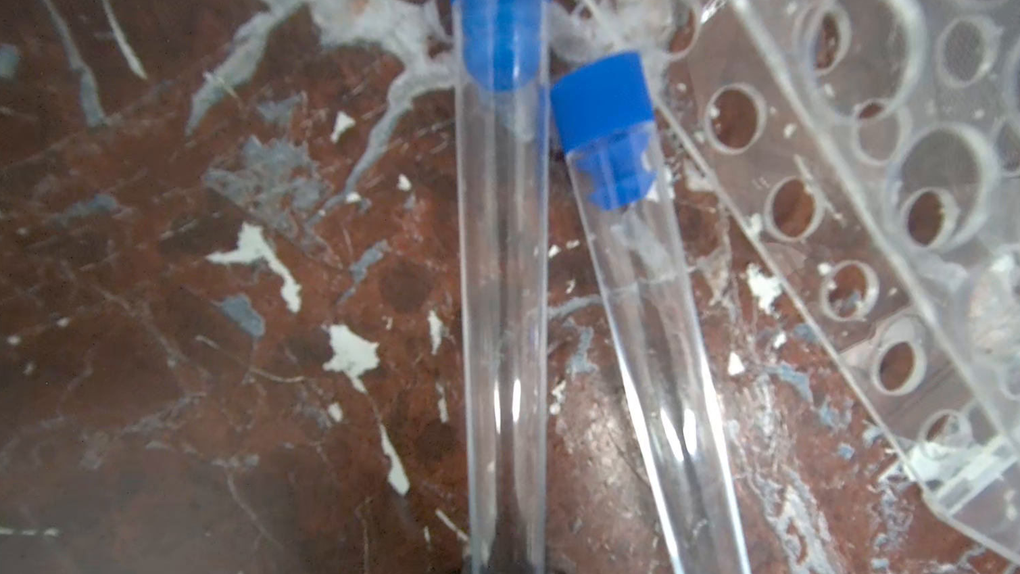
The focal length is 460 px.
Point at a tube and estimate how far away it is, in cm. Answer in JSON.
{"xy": [602, 108], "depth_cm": 7.1}
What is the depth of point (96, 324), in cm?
8.2
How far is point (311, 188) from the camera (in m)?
0.08
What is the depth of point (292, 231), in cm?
8.2
